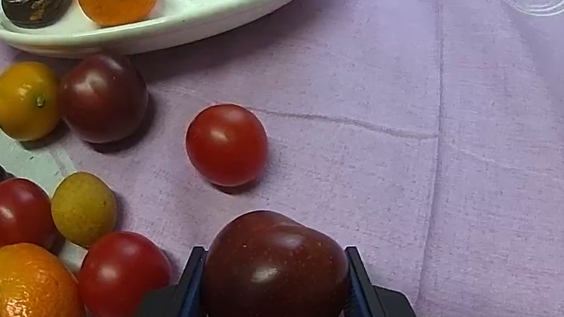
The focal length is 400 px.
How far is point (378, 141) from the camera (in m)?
0.165
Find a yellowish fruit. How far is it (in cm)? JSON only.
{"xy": [82, 200], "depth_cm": 12.8}
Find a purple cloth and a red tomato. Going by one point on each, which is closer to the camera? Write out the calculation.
Purple cloth: pixel (483, 104), depth ≈ 17.4 cm
Red tomato: pixel (226, 141), depth ≈ 13.9 cm
Compare the depths: 13.9 < 17.4
Answer: red tomato
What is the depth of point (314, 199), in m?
0.150
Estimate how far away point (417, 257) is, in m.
0.133
